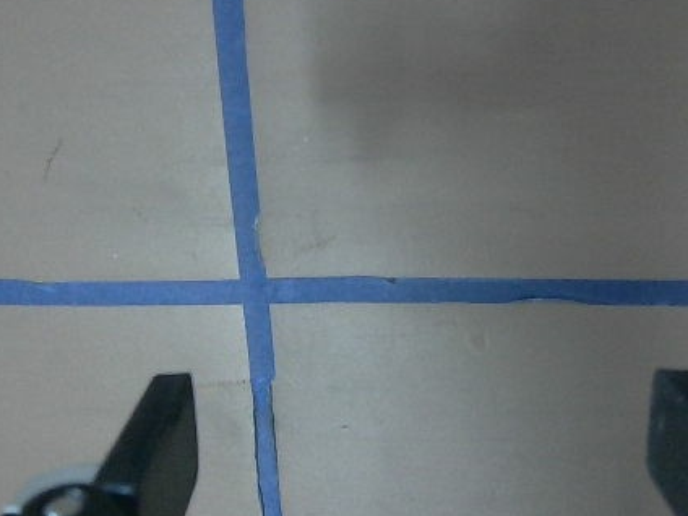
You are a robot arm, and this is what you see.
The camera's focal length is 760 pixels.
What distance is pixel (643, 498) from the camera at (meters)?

0.296 m.

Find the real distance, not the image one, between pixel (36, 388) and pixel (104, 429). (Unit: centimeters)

3.1 cm.

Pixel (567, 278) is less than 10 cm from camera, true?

No.

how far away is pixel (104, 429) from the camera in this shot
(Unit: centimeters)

31.3 cm.

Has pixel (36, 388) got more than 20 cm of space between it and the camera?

Yes.

